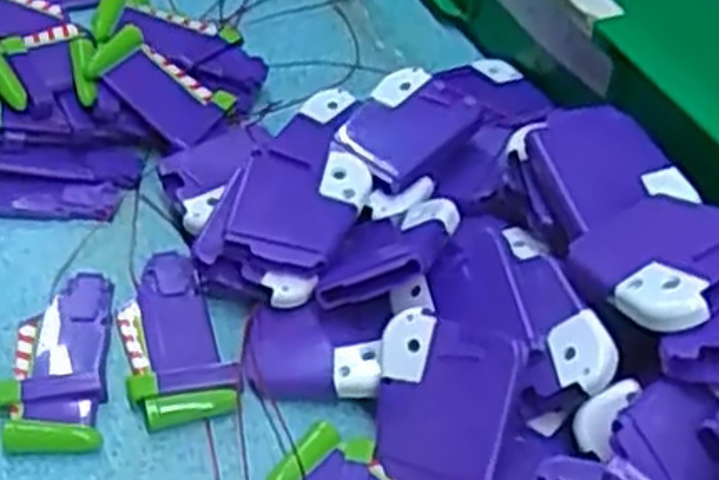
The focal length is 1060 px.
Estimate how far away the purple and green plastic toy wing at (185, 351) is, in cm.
44.0
